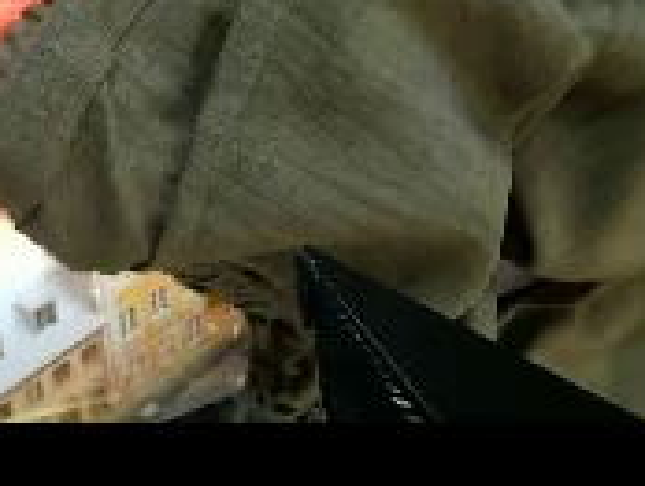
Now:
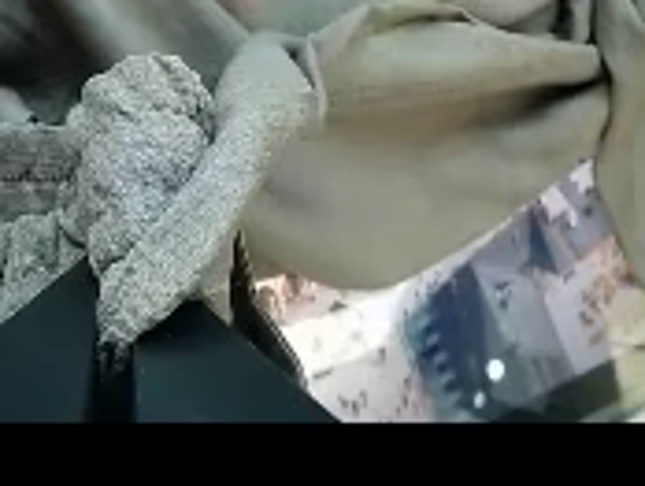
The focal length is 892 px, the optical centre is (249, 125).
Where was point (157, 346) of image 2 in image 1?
on the gripper
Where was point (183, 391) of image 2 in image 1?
on the gripper
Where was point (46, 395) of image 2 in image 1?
on the gripper
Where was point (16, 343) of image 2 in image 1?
on the gripper
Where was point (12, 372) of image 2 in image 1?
on the gripper
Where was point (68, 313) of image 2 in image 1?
on the gripper
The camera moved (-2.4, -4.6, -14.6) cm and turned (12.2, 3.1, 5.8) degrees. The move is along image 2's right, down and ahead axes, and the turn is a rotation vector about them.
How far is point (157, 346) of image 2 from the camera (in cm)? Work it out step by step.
Same point in image 1: it moves with the camera, so can't triangulate
Depth ≈ 11.9 cm
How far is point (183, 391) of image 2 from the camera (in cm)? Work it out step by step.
Same point in image 1: it moves with the camera, so can't triangulate
Depth ≈ 10.6 cm
